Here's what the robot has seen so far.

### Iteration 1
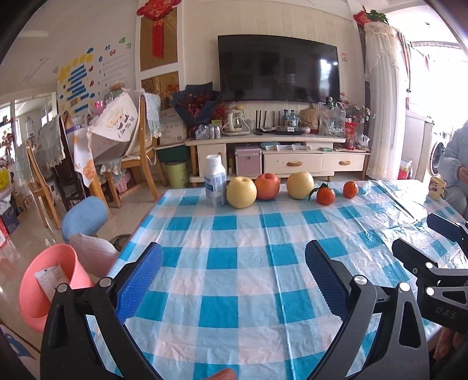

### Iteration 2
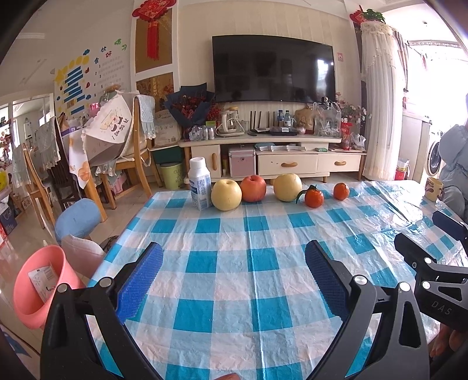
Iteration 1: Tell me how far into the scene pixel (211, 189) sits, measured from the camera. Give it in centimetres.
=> 46.7
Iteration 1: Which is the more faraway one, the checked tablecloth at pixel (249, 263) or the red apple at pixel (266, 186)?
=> red apple
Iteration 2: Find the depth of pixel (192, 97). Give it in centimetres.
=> 141.7
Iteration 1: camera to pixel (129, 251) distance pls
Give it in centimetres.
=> 32.9
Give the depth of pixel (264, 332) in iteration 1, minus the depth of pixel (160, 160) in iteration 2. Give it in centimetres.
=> -139.0
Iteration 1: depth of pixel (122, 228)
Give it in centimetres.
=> 115.7
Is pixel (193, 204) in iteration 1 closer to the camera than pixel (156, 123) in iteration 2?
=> Yep.
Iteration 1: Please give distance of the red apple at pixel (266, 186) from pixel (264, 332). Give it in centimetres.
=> 36.7
